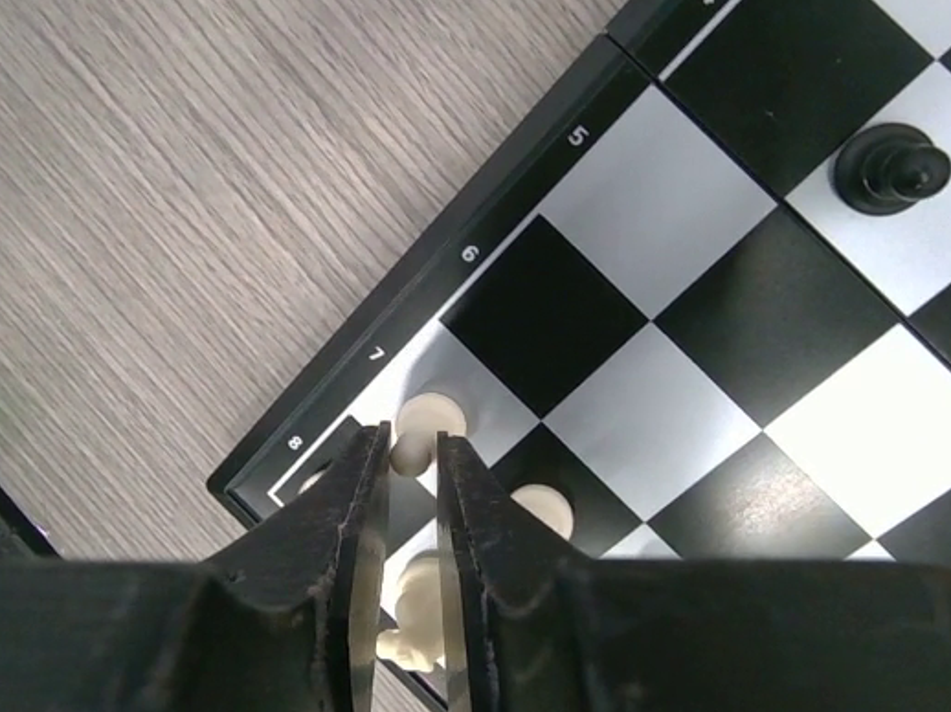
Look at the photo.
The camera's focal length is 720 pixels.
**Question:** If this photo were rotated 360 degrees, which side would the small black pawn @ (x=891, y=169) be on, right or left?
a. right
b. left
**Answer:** a. right

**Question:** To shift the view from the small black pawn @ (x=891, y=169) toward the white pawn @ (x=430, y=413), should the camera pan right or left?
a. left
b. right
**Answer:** a. left

